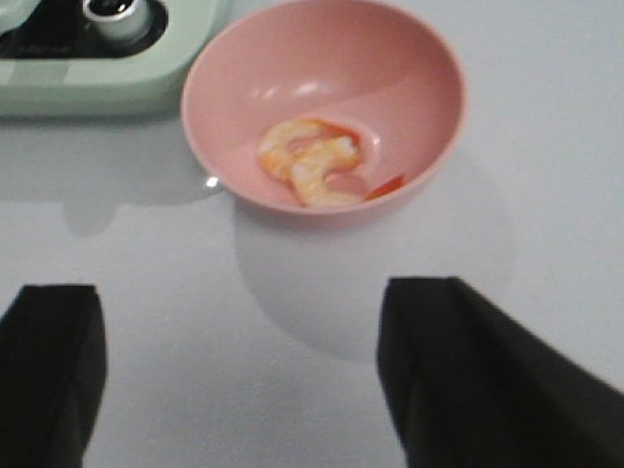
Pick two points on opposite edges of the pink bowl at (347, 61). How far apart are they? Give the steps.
True span ~ 13.1 cm
Edges: (181, 106), (464, 106)
Span in the image = 464 - 181 = 283 px
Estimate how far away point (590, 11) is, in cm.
38.8
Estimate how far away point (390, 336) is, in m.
0.109
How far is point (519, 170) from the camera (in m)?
0.341
